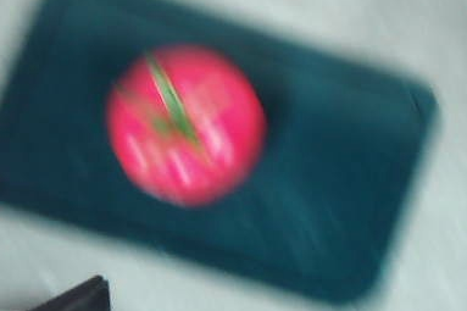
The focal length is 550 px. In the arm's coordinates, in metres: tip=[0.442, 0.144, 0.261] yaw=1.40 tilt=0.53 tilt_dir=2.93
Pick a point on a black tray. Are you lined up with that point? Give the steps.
Black tray: at (306, 228)
Going straight down, the gripper lands at: (300, 264)
Offset right in the picture ~ 0.002 m
Offset up in the picture ~ 0.023 m
Picture right, in the arm's axes = (cos(yaw), sin(yaw)) = (cos(1.40), sin(1.40)) = (0.170, 0.985)
Picture up, in the arm's axes = (-sin(yaw), cos(yaw)) = (-0.985, 0.170)
Move = offset right * picture right + offset up * picture up = 0.002 * (0.170, 0.985) + 0.023 * (-0.985, 0.170) = (-0.022, 0.006) m
Goal = tip + move = (0.442, 0.144) + (-0.022, 0.006) = (0.420, 0.150) m
Distance to move = sqrt((-0.022)**2 + 0.006**2) = 0.023 m
Lined up (within 0.02 m)? 0.023 >= 0.02, so no
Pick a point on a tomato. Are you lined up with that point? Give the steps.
Tomato: at (187, 125)
Going straight down, the gripper lands at: (300, 264)
Offset right in the picture ~ -0.061 m
Offset up in the picture ~ 0.071 m
Picture right, in the arm's axes = (cos(yaw), sin(yaw)) = (cos(1.40), sin(1.40)) = (0.170, 0.985)
Picture up, in the arm's axes = (-sin(yaw), cos(yaw)) = (-0.985, 0.170)
Move = offset right * picture right + offset up * picture up = -0.061 * (0.170, 0.985) + 0.071 * (-0.985, 0.170) = (-0.080, -0.048) m
Goal = tip + move = (0.442, 0.144) + (-0.080, -0.048) = (0.362, 0.096) m
Distance to move = sqrt((-0.080)**2 + (-0.048)**2) = 0.093 m
Lined up (within 0.02 m)? 0.093 >= 0.02, so no
